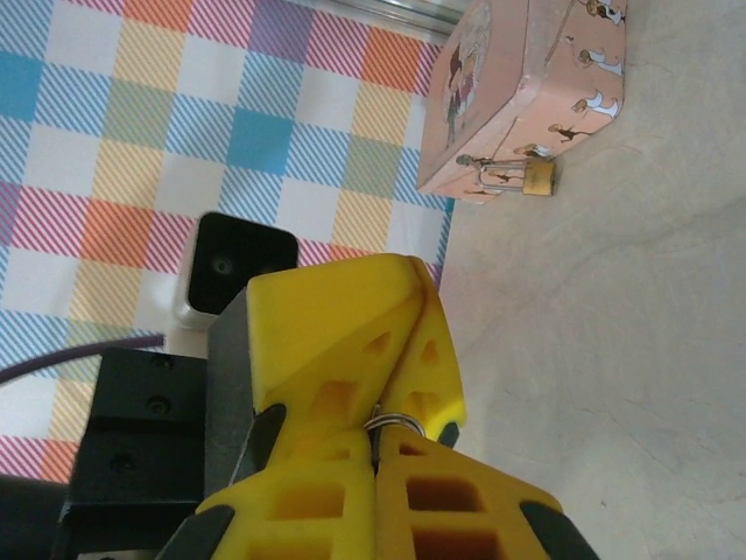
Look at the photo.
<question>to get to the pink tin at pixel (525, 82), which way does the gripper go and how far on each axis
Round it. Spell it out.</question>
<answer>Right by eleven centimetres, up by six centimetres, forward by thirty centimetres</answer>
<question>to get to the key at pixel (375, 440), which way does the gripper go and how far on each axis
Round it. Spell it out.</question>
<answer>Right by zero centimetres, up by one centimetre, back by one centimetre</answer>
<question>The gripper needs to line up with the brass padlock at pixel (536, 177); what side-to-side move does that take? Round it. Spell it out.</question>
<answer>Right by fifteen centimetres</answer>
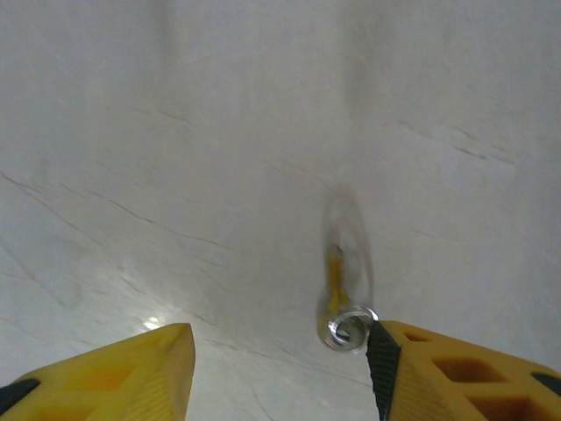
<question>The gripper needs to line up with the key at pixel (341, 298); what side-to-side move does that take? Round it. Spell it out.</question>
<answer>Right by two centimetres</answer>
